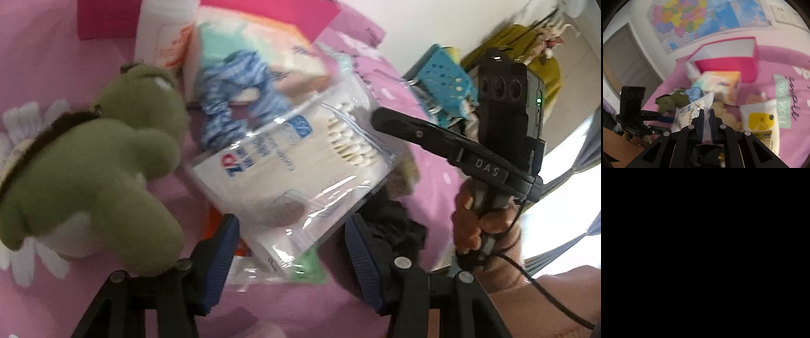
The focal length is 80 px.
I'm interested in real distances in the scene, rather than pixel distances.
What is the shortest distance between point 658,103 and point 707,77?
175 mm

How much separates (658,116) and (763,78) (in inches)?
13.40

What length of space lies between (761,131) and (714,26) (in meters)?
0.46

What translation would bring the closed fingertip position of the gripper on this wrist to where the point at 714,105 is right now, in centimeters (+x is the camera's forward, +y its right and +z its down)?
(5.0, 1.5, -0.3)

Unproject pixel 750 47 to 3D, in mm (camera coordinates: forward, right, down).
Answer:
(273, 187, -184)

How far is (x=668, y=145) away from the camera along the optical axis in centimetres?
5.0

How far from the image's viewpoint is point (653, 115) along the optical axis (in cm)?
18.2

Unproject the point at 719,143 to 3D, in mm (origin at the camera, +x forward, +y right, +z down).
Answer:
(65, 12, 52)

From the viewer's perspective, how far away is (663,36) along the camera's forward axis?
0.54 metres

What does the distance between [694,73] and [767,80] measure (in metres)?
0.24

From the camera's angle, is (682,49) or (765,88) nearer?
(765,88)

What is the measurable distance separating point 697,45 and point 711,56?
0.14 metres

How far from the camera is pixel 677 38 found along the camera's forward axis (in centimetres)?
48.9

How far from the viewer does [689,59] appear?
1.134 feet

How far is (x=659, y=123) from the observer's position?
252 millimetres

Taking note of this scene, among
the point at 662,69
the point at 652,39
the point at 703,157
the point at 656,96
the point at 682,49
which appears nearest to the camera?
the point at 703,157

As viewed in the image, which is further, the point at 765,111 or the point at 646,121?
the point at 646,121

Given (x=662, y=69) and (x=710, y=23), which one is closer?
(x=710, y=23)

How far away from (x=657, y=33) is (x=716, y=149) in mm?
940

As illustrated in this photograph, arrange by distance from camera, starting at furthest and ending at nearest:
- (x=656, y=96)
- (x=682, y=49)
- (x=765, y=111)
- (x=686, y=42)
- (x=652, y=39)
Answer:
1. (x=652, y=39)
2. (x=682, y=49)
3. (x=686, y=42)
4. (x=656, y=96)
5. (x=765, y=111)

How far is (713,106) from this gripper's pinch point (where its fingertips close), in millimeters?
47

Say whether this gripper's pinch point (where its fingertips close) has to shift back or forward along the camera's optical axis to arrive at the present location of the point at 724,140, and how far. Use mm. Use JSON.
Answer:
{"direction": "back", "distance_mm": 65}

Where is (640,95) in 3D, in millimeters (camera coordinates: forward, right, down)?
(165, -184, 15)

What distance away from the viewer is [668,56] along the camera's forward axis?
0.75 metres

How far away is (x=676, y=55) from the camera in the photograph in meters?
0.67

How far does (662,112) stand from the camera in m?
0.21

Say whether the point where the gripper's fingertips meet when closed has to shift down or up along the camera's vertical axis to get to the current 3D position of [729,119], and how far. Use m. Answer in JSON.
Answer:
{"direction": "down", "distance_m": 0.021}
